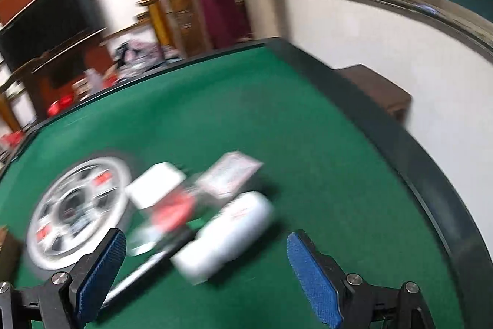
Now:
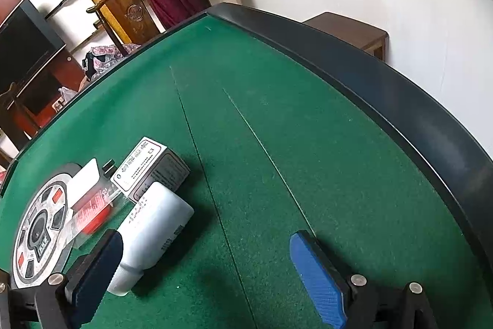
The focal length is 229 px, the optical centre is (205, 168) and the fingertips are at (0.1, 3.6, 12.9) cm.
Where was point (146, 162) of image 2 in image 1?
[240, 173]
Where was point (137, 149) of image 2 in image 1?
[227, 159]
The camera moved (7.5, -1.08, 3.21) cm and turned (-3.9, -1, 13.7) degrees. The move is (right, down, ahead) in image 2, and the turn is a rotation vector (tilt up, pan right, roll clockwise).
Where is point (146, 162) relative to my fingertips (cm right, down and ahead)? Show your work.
In image 1: (240, 173)
Lens distortion: small
With the camera's turn undone = (240, 173) rotated by (3.9, 1, -13.7) degrees = (242, 149)
Parallax in x = 242 - 146 = 96 px
Pixels from centre = 242 - 205 = 37 px
Depth = (focal length × move right - pixels from centre × move ahead) / parallax = (229 × 7.5 - 37 × 3.21) / 96 = (1717.5 - 118.77) / 96 = 1598.73 / 96 = 16.7 cm
Right of the camera = (x - centre x) × depth / focal length = (146 - 205) × 16.7 / 229 = -4.3 cm
Down from the camera = (y - centre y) × depth / focal length = (162 - 168) × 16.7 / 229 = -0.4 cm
Offset = (right, down, depth) - fingertips = (-4.3, -0.4, 16.7) - (0.1, 3.6, 12.9) = (-4.4, -4.0, 3.8) cm
Would closing now pinch that exact spot? no
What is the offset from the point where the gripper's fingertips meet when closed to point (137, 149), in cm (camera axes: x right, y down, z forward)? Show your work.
In image 1: (227, 159)
Lens distortion: small
With the camera's turn undone = (227, 159) rotated by (3.9, 1, -13.7) degrees = (226, 138)
Parallax in x = 226 - 137 = 89 px
Pixels from centre = 226 - 205 = 21 px
Depth = (focal length × move right - pixels from centre × move ahead) / parallax = (229 × 7.5 - 21 × 3.21) / 89 = (1717.5 - 67.41) / 89 = 1650.09 / 89 = 18.5 cm
Right of the camera ≈ -5.7 cm
Down from the camera ≈ -1.6 cm
Offset = (right, down, depth) - fingertips = (-5.7, -1.6, 18.5) - (0.1, 3.6, 12.9) = (-5.8, -5.2, 5.6) cm
Would closing now pinch that exact spot? no
